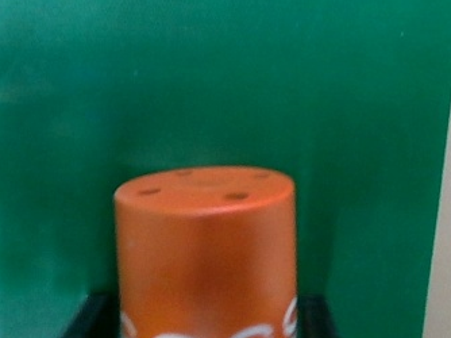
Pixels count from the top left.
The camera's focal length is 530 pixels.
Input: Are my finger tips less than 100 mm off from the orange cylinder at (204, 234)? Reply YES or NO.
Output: YES
